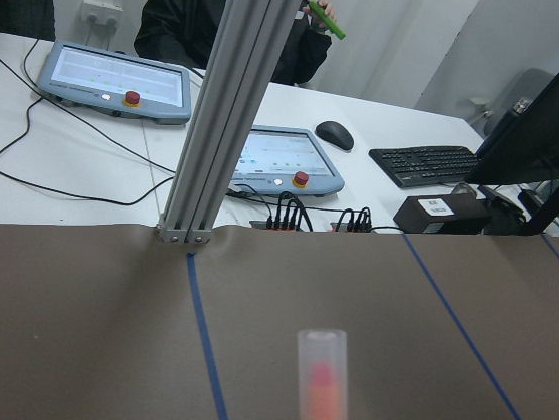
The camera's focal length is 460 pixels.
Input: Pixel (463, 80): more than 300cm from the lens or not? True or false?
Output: False
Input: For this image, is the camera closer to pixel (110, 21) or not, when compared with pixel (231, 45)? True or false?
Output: False
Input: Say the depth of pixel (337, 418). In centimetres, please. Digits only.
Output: 14.4
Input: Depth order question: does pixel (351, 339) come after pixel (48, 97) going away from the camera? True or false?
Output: False
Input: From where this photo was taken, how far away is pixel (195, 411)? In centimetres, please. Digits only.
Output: 46.7
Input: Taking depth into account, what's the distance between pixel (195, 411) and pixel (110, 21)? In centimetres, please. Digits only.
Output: 219.5
